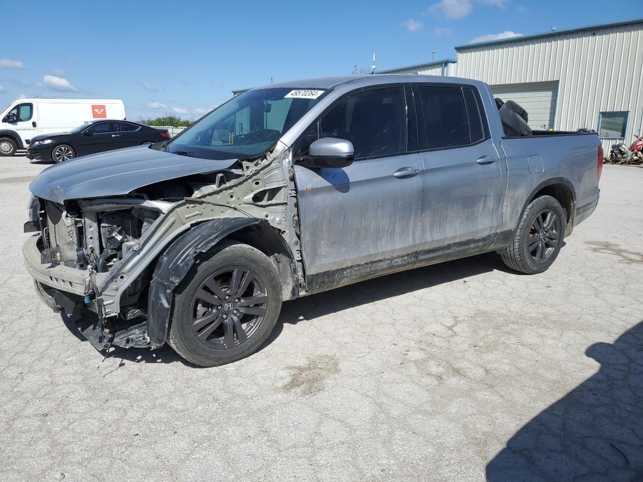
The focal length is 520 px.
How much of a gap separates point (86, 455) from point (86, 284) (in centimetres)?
103

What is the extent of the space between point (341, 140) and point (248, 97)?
59.8 inches

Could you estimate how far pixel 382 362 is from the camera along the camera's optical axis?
3.67 metres

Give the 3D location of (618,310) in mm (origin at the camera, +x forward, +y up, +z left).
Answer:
(4613, -613, -2633)

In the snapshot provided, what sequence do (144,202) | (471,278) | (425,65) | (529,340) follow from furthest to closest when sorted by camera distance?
(425,65) → (471,278) → (529,340) → (144,202)

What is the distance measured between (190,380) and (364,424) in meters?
1.21

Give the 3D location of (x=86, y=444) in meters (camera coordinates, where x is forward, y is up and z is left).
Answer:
(2.76, -1.08, 1.25)

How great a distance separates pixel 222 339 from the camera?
3564 mm

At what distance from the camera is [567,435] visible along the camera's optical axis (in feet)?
9.35

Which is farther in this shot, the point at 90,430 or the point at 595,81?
the point at 595,81

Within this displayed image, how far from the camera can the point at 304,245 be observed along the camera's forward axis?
375cm

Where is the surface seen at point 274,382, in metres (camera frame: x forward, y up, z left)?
(3.39, -0.93, 0.31)

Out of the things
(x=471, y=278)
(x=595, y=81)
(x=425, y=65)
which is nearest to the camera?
(x=471, y=278)

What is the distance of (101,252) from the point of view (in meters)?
3.44

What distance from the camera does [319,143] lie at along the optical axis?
355cm

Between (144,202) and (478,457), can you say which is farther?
(144,202)

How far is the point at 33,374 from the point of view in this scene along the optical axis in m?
3.48

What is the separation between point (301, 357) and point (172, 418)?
104 centimetres

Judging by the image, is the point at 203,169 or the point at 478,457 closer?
the point at 478,457

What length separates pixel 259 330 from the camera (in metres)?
3.67

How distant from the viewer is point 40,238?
13.5 ft

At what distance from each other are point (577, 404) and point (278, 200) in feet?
7.52

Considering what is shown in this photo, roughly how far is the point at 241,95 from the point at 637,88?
18430mm
